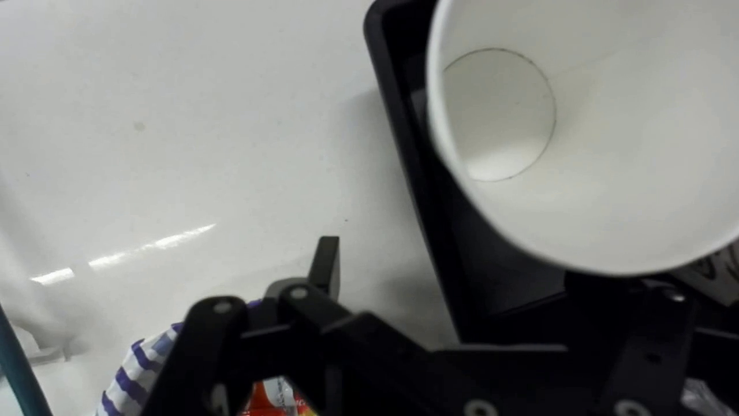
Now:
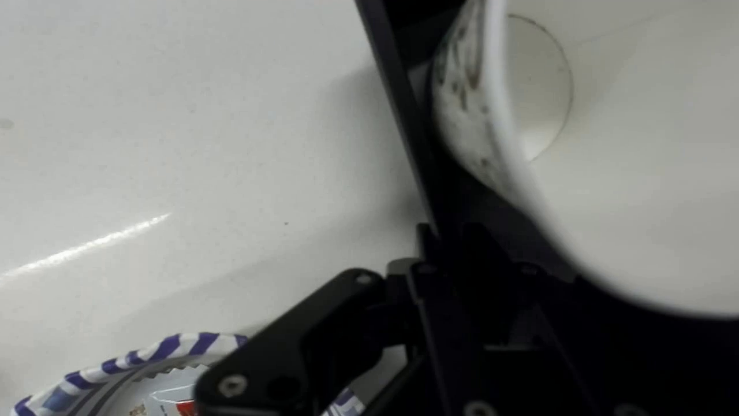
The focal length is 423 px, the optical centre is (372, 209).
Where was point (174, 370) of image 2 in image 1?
hidden
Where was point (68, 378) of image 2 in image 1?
[173, 326]
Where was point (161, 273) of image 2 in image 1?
[241, 254]
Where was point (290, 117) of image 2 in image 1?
[355, 131]
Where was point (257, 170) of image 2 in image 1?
[326, 173]
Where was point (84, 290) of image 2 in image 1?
[180, 263]
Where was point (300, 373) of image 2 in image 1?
on the gripper
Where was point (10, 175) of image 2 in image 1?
[136, 167]
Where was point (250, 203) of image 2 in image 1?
[318, 200]
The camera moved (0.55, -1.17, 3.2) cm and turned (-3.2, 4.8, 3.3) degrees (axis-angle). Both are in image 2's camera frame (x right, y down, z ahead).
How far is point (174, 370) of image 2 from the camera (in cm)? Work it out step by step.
In image 1: hidden, so can't triangulate
Depth by eye ≈ 18.0 cm
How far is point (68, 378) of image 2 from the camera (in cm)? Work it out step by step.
In image 1: (173, 326)
Lens distortion: small
With the camera's turn undone = (173, 326) rotated by (3.2, -4.8, -3.3) degrees = (138, 318)
Parallax in x = 138 − 68 = 70 px
Pixels from centre = 138 − 372 = -234 px
Depth = (focal length × move right − pixels from centre × move ahead) ÷ parallax = (423 × 0.55 − (-234) × 3.2) ÷ 70 = (232.65 − (-748.8)) ÷ 70 = 981.45 ÷ 70 = 14.0 cm
